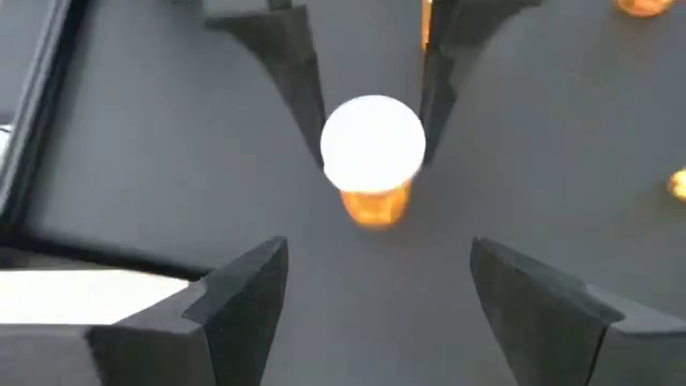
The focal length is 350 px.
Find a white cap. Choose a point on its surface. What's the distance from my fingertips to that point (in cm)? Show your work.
Where the fingertips would meet: pixel (378, 257), depth ≈ 11.0 cm
White cap: pixel (372, 134), depth ≈ 15.2 cm
Forward = object depth - fingertip depth = 15.2 - 11.0 = 4.2 cm
Right of the fingertips ≈ 0.1 cm
Down from the fingertips ≈ -4.6 cm
Straight-line distance = √(forward² + right² + down²) = √(4.2² + 0.1² + (-4.6)²) = 6.2 cm
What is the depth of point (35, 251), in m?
0.296
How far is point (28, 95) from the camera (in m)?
0.332
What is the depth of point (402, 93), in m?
0.287
